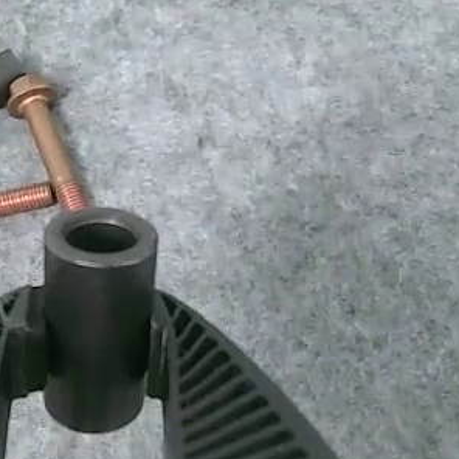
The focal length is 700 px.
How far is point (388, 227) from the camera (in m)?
0.244
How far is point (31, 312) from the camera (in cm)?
12.8
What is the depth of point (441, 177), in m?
0.248
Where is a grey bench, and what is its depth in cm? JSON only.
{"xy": [368, 56], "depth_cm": 27.2}
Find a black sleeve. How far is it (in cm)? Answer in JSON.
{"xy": [101, 272], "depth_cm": 11.6}
